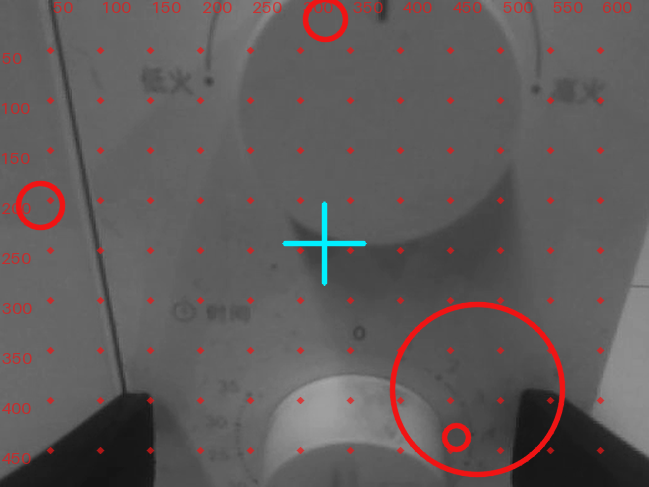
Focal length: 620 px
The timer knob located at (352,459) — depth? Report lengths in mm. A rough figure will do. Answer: About 113 millimeters
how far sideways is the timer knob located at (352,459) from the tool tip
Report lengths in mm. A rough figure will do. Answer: Right: 3 millimeters
